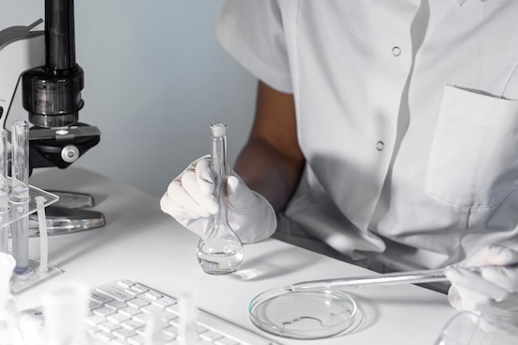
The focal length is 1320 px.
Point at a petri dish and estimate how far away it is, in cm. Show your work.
Pixel: (303, 312)
Edges: (248, 311), (356, 313)
Span in the image = √((356 - 248)² + (313 - 311)²) = 108 px
Actual span ≈ 9.3 cm
Distance from the camera = focal length · actual span / span in the image = 1320 · 9.3 / 108 = 113.7 cm
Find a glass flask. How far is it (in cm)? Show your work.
Pixel: (218, 230)
Edges: (218, 123), (220, 274)
Span in the image = √((220 - 218)² + (274 - 123)²) = 151 px
Actual span ≈ 13.7 cm
Distance from the camera = focal length · actual span / span in the image = 1320 · 13.7 / 151 = 119.8 cm
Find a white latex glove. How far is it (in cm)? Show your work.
Pixel: (205, 204)
Edges: (168, 186), (275, 224)
Span in the image = √((275 - 168)² + (224 - 186)²) = 114 px
Actual span ≈ 10.7 cm
Distance from the camera = focal length · actual span / span in the image = 1320 · 10.7 / 114 = 123.9 cm
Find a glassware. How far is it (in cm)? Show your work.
Pixel: (21, 196)
Edges: (19, 119), (21, 275)
Span in the image = √((21 - 19)² + (275 - 119)²) = 156 px
Actual span ≈ 13.7 cm
Distance from the camera = focal length · actual span / span in the image = 1320 · 13.7 / 156 = 115.9 cm
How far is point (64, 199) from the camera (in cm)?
135.6
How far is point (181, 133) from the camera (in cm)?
177.2
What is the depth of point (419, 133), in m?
1.363
